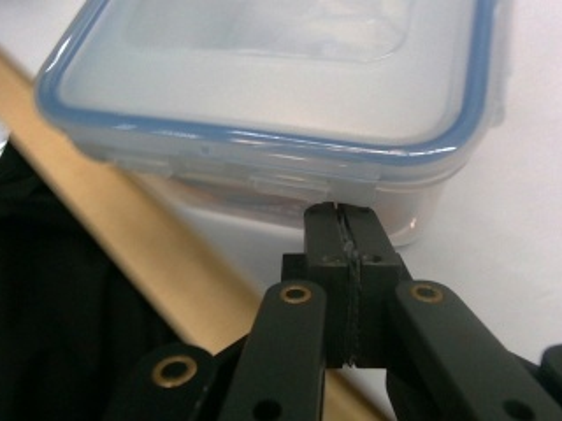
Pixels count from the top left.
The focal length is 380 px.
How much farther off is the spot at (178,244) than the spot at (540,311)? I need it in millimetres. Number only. 39
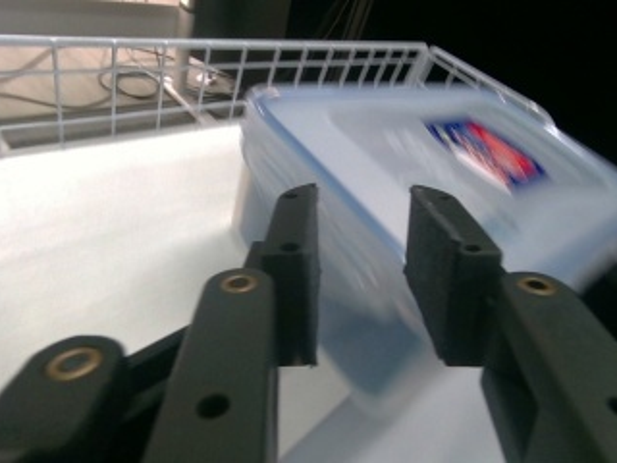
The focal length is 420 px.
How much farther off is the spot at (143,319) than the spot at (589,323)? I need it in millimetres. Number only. 304
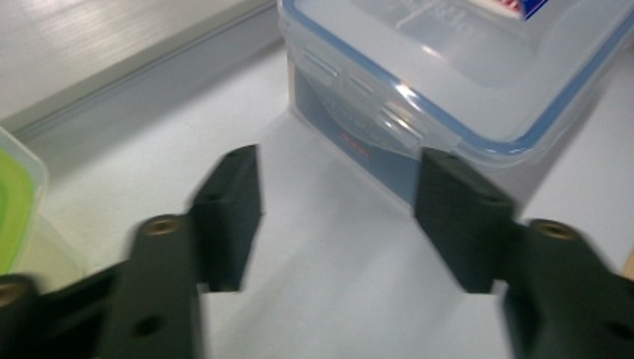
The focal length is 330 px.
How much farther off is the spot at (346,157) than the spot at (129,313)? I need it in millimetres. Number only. 130
